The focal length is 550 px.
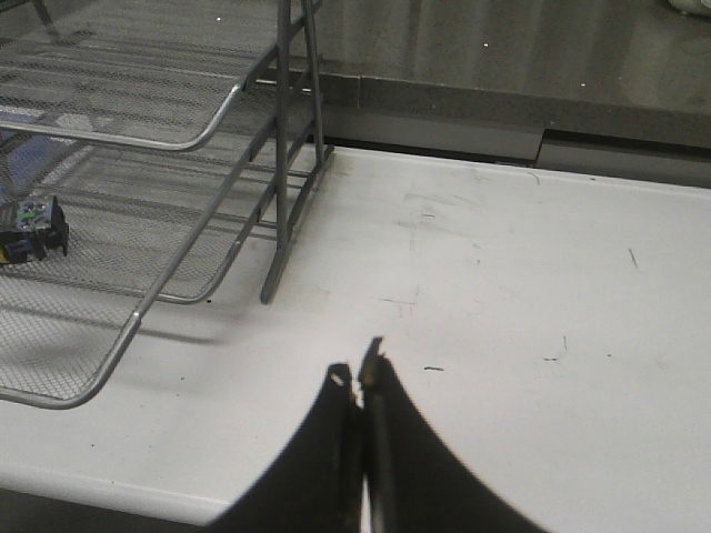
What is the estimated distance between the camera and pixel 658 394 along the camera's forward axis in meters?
0.417

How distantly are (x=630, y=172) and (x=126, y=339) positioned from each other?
23.64 inches

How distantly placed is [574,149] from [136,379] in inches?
21.12

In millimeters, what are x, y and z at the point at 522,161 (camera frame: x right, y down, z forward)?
(210, -114, 676)

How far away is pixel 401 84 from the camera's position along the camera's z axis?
63.0 centimetres

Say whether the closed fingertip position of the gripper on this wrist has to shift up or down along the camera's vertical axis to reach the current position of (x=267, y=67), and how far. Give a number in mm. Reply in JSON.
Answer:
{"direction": "up", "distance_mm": 173}

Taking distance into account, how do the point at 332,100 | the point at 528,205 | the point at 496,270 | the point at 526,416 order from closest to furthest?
the point at 526,416, the point at 496,270, the point at 528,205, the point at 332,100

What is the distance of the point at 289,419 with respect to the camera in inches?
15.23

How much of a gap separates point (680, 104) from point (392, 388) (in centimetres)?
64.9

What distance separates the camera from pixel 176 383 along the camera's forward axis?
407 mm

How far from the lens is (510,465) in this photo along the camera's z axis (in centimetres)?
36.7

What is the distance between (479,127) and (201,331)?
40.6 cm

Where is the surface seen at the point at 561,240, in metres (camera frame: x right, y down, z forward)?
(0.215, -0.014, 0.564)

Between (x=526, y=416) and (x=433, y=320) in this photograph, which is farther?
(x=433, y=320)

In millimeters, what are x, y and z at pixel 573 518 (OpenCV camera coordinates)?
(137, 163, 341)

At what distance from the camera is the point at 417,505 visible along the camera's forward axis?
0.214 ft

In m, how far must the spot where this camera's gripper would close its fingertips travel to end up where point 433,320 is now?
0.360

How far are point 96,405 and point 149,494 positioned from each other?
0.273 ft

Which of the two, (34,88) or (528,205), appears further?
(528,205)

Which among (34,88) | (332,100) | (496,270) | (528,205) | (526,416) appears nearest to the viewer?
(526,416)

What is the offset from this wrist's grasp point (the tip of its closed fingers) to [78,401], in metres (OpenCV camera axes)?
(-0.143, 0.044, 0.166)

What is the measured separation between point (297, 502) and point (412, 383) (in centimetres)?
35.9

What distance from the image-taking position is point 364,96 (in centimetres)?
64.4

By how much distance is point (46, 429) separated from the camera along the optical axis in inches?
14.67

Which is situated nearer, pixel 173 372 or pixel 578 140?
pixel 173 372

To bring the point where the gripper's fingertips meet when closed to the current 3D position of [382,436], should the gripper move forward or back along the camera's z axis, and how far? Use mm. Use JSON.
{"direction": "back", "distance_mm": 33}

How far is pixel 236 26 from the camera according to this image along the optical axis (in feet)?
1.810
